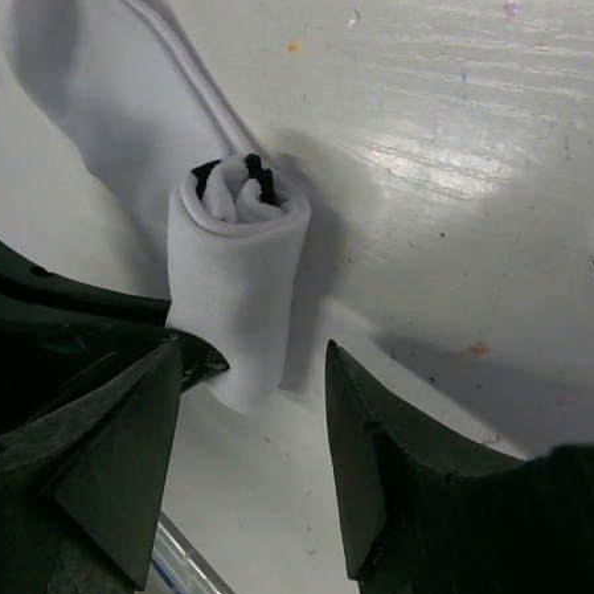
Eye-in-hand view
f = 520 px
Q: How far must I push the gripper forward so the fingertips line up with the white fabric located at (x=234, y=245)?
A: 1.9 cm
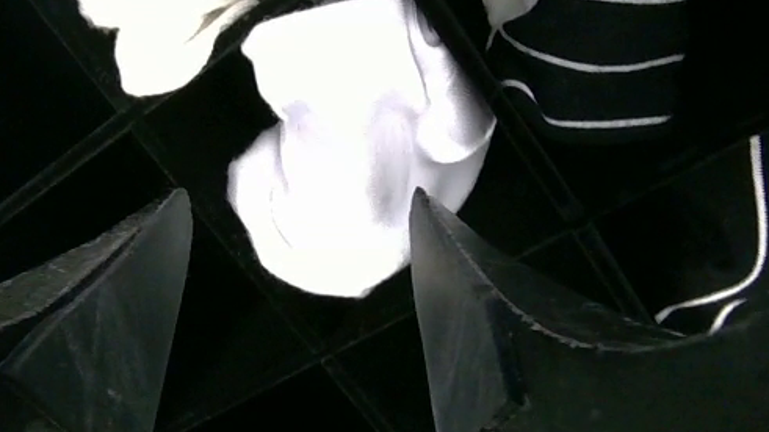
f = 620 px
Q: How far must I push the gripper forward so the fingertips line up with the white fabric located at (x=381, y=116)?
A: 1.8 cm
